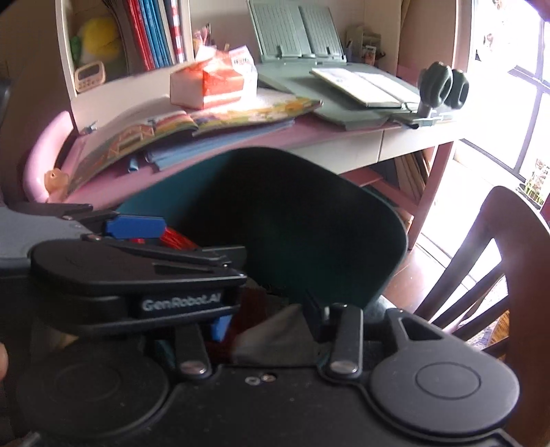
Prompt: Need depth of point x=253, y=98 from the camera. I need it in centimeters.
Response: 40.5 centimeters

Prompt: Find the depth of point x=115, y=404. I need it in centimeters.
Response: 3.8 centimeters

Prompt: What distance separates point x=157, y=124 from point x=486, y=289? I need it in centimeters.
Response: 49.1 centimeters

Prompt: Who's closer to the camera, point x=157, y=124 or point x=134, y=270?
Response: Point x=134, y=270

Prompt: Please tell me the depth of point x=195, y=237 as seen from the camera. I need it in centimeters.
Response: 32.0 centimeters

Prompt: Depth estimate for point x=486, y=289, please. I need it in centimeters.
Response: 24.0 centimeters

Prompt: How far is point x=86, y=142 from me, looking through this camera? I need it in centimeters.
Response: 38.1 centimeters

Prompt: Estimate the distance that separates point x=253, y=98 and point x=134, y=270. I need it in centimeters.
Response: 41.0 centimeters

